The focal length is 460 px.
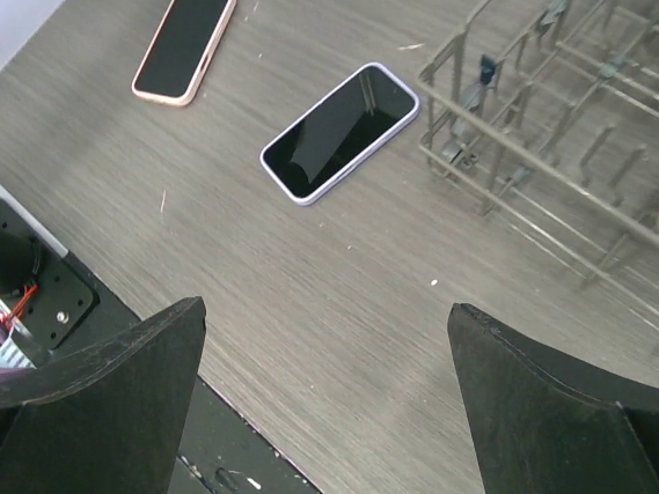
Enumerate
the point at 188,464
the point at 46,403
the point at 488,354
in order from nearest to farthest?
the point at 46,403 → the point at 488,354 → the point at 188,464

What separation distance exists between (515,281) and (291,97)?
0.28 metres

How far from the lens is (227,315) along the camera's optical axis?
1.346 feet

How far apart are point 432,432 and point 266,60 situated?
39.6cm

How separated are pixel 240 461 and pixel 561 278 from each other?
0.989 ft

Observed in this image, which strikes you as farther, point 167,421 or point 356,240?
point 356,240

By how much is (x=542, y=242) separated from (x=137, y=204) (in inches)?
15.22

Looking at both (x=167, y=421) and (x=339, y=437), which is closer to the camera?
(x=167, y=421)

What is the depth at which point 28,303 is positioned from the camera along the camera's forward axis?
45.1 cm

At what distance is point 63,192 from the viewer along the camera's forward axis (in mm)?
491

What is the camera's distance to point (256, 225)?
430 mm

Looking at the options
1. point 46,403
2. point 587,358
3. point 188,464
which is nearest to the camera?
point 46,403

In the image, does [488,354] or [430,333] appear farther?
[430,333]

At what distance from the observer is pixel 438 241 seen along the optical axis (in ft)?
1.28

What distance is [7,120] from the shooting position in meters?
0.54

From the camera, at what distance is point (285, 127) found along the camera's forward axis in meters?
0.45

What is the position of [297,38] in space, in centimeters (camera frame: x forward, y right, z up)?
(48.4, -3.4, 22.1)

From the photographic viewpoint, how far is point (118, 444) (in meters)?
0.09

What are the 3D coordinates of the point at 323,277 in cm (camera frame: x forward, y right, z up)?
(40.2, -0.5, -2.7)

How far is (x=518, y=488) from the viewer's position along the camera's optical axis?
0.09 m

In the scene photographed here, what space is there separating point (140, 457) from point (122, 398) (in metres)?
0.02

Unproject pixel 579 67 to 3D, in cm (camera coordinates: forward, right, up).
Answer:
(40.8, 22.6, 16.2)

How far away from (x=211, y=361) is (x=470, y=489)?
0.773ft
